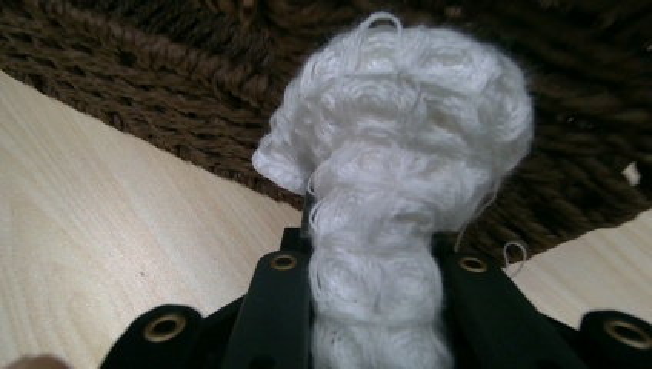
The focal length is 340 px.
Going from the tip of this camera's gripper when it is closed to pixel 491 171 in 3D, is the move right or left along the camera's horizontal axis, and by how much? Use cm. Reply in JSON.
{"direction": "right", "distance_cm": 2.3}

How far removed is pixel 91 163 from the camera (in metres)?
0.154

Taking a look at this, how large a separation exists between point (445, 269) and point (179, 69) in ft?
0.288

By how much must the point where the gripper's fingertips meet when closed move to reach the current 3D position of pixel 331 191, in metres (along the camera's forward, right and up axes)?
(-0.040, -0.008, 0.005)

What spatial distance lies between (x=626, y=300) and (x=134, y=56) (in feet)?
0.690

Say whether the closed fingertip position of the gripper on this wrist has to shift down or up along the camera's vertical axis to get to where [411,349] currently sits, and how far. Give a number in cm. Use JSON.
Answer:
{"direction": "down", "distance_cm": 2.3}

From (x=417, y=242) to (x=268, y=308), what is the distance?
0.103ft

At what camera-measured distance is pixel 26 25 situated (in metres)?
0.117

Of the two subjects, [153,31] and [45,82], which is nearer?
[153,31]

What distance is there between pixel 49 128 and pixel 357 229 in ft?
0.565

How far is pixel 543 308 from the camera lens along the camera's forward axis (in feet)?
0.452

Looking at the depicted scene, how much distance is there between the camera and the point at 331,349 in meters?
0.060

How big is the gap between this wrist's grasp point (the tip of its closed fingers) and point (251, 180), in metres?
0.052

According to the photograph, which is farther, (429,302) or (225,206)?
(225,206)

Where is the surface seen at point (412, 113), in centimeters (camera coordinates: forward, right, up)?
(6.1, 1.6, 1.3)

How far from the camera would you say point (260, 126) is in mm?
88

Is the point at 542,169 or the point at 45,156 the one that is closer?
the point at 542,169

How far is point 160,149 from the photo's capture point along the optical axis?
15.9 centimetres

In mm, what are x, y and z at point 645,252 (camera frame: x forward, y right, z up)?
(151, 145, -31)

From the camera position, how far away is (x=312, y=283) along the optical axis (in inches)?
2.67

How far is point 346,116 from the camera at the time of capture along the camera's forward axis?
0.067 m

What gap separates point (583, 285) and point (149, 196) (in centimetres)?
19.3

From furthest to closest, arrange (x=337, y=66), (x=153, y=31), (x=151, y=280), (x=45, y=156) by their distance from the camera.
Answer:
(x=45, y=156) → (x=151, y=280) → (x=153, y=31) → (x=337, y=66)

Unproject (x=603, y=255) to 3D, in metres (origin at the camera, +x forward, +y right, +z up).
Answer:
(0.149, 0.125, -0.032)

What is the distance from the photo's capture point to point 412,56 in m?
0.055

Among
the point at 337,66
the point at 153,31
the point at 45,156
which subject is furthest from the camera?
the point at 45,156
